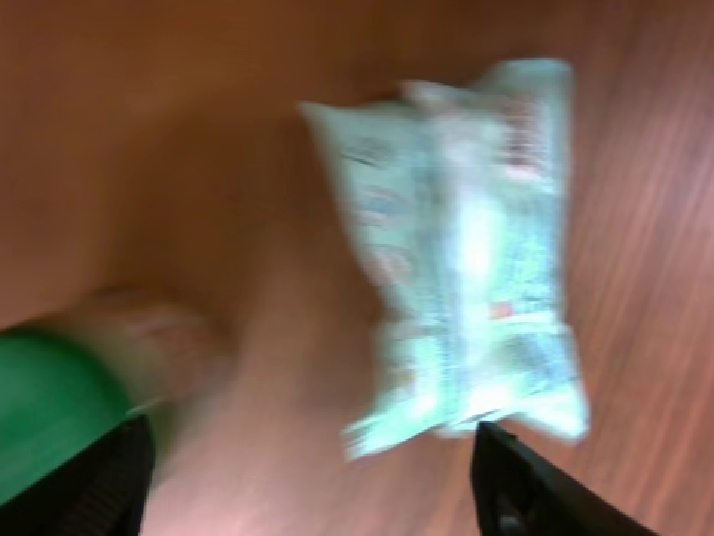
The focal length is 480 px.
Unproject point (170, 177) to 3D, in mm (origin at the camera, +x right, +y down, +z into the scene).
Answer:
(-75, -36, 189)

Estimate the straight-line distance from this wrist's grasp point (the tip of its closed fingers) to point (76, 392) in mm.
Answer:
61

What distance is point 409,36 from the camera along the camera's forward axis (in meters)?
0.18

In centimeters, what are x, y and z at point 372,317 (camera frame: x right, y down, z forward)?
(0.6, 2.0, 19.4)

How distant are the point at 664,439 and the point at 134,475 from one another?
199 millimetres

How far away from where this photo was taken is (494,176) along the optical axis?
6.17 inches

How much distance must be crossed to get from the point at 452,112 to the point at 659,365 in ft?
0.42

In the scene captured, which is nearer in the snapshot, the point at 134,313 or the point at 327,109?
the point at 134,313

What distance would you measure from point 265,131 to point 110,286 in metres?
0.09

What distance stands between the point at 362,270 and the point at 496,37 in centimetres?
9.9

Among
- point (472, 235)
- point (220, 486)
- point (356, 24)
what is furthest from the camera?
point (220, 486)

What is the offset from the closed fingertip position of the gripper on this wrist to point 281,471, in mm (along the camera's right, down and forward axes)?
(-23, 52, 108)

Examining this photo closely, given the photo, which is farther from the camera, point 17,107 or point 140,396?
point 17,107

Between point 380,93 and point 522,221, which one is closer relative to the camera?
point 522,221

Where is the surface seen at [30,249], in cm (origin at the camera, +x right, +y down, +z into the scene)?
(-13.9, -0.8, 19.3)

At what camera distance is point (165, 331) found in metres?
0.16

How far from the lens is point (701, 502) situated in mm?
201

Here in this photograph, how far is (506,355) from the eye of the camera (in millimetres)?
163

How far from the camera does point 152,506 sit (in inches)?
8.08

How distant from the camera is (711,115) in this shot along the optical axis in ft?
0.61

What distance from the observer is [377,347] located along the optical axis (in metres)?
0.20

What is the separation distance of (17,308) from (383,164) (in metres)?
0.17

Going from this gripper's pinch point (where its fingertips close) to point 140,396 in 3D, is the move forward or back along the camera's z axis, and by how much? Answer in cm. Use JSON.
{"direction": "forward", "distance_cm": 3.0}

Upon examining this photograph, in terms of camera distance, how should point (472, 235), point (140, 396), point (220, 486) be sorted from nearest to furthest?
point (140, 396) → point (472, 235) → point (220, 486)

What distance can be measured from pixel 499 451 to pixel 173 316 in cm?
13.6

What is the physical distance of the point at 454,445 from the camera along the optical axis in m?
0.20

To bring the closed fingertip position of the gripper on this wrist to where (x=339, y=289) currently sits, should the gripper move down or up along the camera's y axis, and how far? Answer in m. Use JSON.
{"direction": "up", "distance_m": 0.026}
